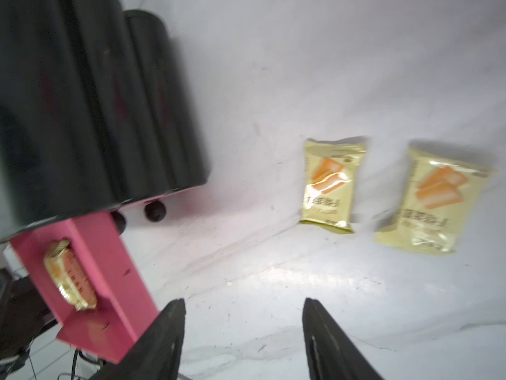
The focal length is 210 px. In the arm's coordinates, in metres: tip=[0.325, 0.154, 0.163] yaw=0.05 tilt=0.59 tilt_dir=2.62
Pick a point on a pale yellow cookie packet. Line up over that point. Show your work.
Pale yellow cookie packet: at (446, 182)
Where the gripper would land: (314, 225)
Error right in the picture ≈ 0.092 m
Error up in the picture ≈ 0.047 m
Picture right, in the arm's axes = (cos(yaw), sin(yaw)) = (cos(0.05), sin(0.05)) = (0.999, 0.050)
Picture up, in the arm's axes = (-sin(yaw), cos(yaw)) = (-0.050, 0.999)
Move = error right × picture right + error up × picture up = 0.092 × (0.999, 0.050) + 0.047 × (-0.050, 0.999) = (0.090, 0.052) m
New position = tip + move = (0.325, 0.154) + (0.090, 0.052) = (0.415, 0.206) m
Length of the move = √(0.090² + 0.052²) = 0.104 m
Lined up to begin with (within 0.02 m)? 0.104 ≥ 0.02, so no
